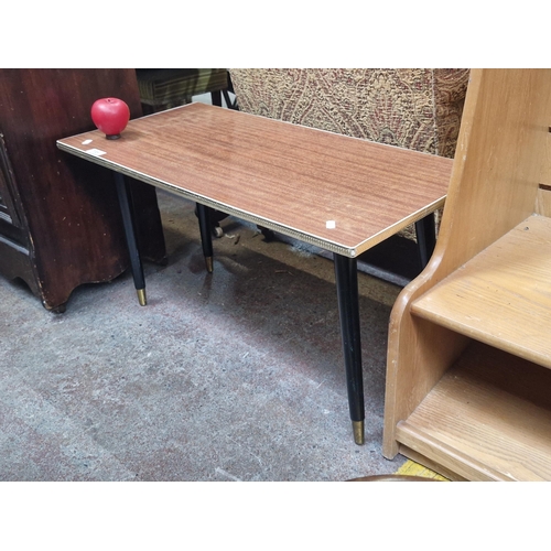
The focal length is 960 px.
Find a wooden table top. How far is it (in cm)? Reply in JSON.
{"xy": [276, 173], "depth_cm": 184.4}
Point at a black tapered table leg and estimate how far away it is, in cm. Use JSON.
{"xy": [352, 339], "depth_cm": 171.3}
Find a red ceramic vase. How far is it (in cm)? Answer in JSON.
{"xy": [110, 116], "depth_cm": 202.7}
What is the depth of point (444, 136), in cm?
196.3
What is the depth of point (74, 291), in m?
2.33
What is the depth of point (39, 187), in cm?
210.1
